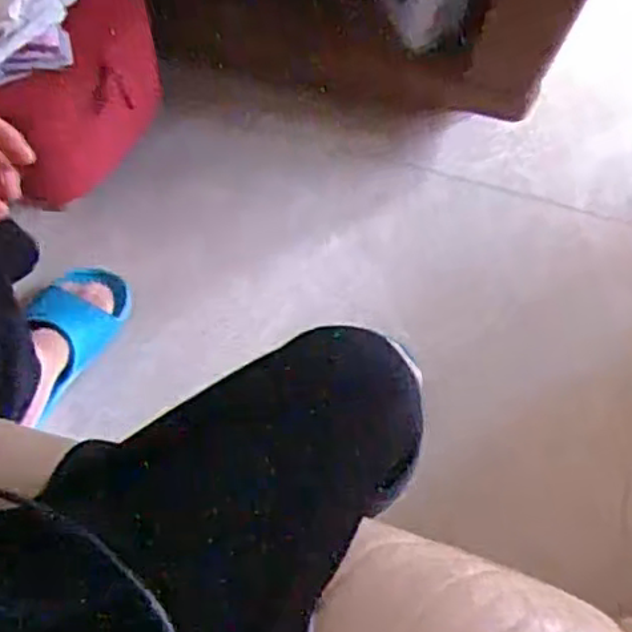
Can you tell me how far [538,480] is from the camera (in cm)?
100.1

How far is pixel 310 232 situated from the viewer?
3.478 feet

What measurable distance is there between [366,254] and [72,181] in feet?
1.23

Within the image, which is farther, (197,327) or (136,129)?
(197,327)

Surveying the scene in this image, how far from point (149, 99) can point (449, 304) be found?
446 millimetres

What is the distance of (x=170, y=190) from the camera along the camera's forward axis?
1049mm

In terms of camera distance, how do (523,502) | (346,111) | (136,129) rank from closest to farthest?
(136,129)
(523,502)
(346,111)

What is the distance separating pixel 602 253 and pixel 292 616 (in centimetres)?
75.0

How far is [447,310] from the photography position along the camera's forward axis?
1.04m

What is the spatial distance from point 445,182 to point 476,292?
0.14 m

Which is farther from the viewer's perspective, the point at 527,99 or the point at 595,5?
the point at 595,5

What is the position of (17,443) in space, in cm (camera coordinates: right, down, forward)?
(-21.0, 9.0, 55.6)

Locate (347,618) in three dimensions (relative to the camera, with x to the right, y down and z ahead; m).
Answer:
(0.018, 0.176, 0.468)

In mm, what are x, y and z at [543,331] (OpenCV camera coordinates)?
(280, 22, 1040)

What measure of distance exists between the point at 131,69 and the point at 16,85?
115mm

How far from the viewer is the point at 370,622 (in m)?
0.47

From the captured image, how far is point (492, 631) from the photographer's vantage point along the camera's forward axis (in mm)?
493

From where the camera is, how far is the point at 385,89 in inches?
41.67

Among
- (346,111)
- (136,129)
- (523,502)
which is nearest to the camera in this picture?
(136,129)

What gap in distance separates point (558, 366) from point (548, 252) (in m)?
0.14

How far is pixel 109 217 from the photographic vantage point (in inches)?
41.01

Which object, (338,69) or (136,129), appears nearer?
(136,129)

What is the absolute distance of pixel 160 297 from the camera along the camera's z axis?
1065 millimetres
